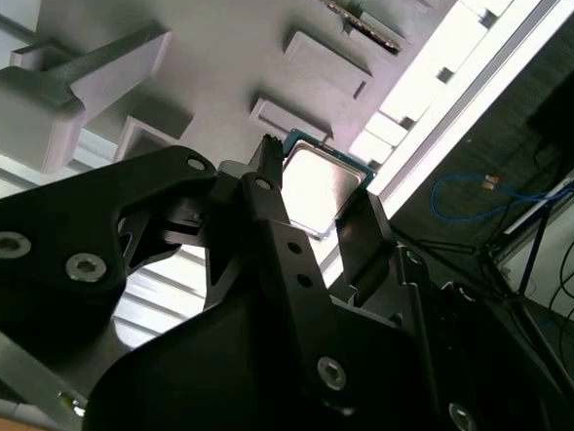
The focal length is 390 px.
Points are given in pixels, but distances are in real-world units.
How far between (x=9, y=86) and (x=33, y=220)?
0.273ft

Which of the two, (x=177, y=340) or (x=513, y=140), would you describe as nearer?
(x=177, y=340)

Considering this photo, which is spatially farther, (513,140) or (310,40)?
(513,140)

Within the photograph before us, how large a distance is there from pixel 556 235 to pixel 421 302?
136.7 centimetres

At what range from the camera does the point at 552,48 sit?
3.330 ft

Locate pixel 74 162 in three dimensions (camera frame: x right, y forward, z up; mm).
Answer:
(-168, 304, 42)

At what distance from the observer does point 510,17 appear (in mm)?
236

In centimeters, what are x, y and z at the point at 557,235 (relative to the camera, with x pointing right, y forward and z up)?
(84.9, 119.5, -6.3)

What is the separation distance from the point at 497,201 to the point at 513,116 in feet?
0.981

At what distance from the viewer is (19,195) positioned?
7.3 centimetres

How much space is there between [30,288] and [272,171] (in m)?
0.078

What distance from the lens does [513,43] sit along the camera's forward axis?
0.804 feet

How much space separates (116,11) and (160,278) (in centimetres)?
23.3

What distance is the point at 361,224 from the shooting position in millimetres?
146

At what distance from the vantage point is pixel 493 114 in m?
1.126

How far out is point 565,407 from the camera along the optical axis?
9.0 centimetres

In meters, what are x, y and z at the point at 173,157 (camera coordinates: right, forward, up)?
(-0.032, 0.108, 0.016)

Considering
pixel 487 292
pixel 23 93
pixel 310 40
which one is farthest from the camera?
pixel 487 292

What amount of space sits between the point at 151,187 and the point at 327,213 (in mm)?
83

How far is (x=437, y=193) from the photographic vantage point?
1285 millimetres

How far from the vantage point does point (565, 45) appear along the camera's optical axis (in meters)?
1.009

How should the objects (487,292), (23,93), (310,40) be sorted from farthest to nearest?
(487,292) > (310,40) > (23,93)

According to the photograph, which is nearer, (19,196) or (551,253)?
(19,196)
